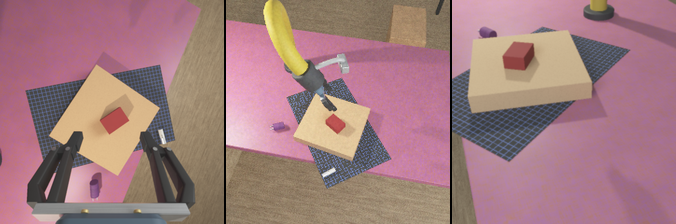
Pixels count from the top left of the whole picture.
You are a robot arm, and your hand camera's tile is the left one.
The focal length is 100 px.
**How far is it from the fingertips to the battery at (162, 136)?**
25.8 cm.

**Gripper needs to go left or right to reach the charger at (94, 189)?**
Left.

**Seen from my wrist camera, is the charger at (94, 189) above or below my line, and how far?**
Down: 25.1 cm.

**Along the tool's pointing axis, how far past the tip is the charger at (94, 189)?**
3.6 cm.

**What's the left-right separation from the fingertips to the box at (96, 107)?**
Left: 4.3 cm.

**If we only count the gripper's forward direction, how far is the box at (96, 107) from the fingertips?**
14.7 cm.

